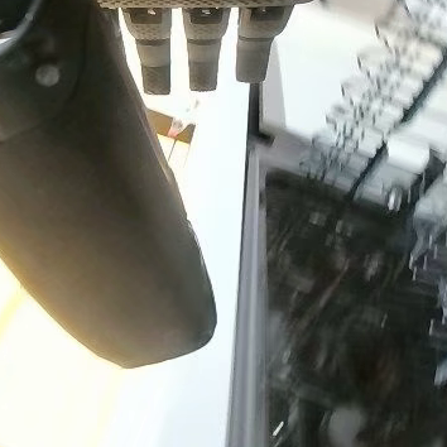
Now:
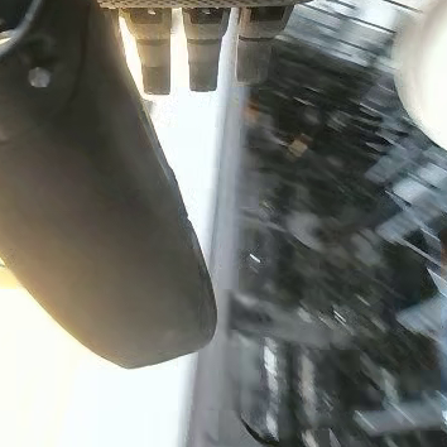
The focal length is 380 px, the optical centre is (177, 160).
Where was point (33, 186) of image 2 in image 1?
on the gripper
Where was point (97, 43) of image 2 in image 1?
on the gripper
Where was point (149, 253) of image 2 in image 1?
on the gripper
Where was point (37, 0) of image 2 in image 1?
on the gripper
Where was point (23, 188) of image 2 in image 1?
on the gripper
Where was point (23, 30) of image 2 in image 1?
on the gripper
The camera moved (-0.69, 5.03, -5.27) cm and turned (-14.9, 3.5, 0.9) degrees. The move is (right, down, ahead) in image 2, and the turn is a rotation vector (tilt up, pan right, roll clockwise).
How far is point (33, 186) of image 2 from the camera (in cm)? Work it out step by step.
In image 1: it moves with the camera, so can't triangulate
Depth by eye ~ 5.6 cm
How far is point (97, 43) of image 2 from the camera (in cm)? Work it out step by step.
In image 1: it moves with the camera, so can't triangulate
Depth by eye ~ 5.4 cm
